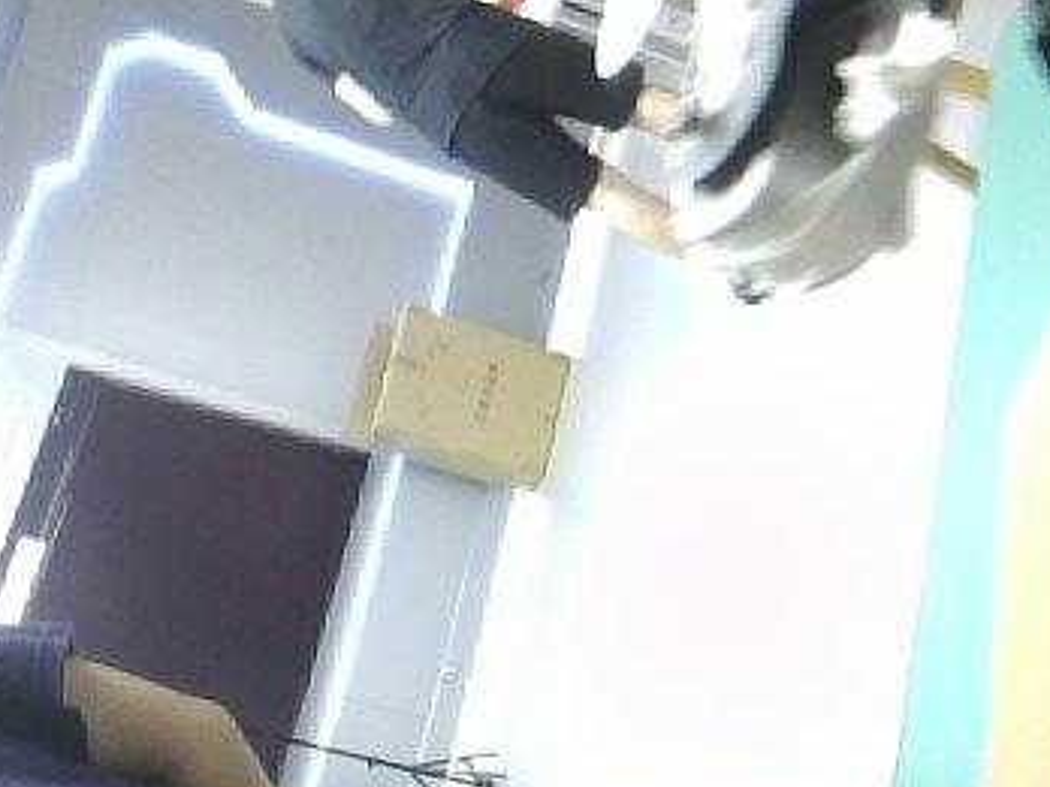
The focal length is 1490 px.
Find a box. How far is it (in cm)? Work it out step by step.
Pixel: (466, 396)
Endpoints: (362, 369), (557, 425)
Size in the image = sqrt((557 - 362)^2 + (425 - 369)^2) = 203 px
Actual size: about 71.1 cm
Distance from the camera = focal length * actual size / size in the image = 1490 * 71.1 / 203 = 521.9 cm
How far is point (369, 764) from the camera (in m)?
5.129
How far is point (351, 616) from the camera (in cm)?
522.2
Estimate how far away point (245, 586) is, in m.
5.101
